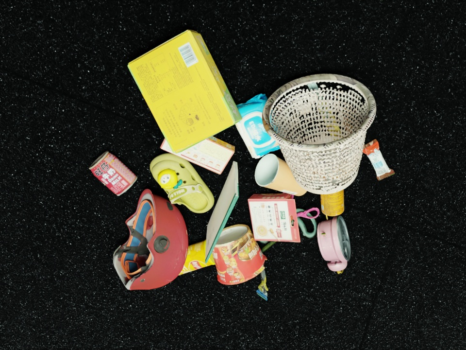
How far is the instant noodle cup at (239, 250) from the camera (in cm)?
115.1
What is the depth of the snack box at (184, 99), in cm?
94.1
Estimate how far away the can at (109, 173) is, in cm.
106.9
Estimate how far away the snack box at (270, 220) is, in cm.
111.0
